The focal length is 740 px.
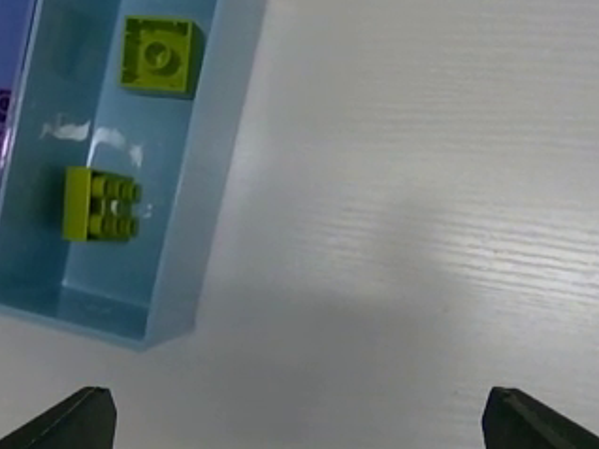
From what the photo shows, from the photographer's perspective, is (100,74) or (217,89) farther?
(100,74)

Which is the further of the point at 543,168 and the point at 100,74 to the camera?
the point at 100,74

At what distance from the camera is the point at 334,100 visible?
0.35 m

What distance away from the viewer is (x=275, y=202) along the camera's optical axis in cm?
35.7

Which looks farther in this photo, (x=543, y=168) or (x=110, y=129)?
(x=110, y=129)

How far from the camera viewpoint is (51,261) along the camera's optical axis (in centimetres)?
35.3

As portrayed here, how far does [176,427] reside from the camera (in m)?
0.36

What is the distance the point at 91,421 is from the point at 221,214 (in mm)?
233

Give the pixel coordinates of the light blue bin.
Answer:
[100,306]

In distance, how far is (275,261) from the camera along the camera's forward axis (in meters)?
0.36

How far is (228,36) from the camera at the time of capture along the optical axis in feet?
1.01

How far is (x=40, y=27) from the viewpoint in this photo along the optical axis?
11.95 inches

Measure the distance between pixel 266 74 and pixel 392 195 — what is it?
8.3 cm

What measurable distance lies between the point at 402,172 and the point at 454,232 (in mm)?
37

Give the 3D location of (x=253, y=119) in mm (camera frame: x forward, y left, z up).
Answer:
(360, 22, 49)

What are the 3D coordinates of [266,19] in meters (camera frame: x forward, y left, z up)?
(0.361, 0.015, 0.096)

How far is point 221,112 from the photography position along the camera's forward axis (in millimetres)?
325

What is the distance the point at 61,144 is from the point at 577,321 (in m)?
0.25
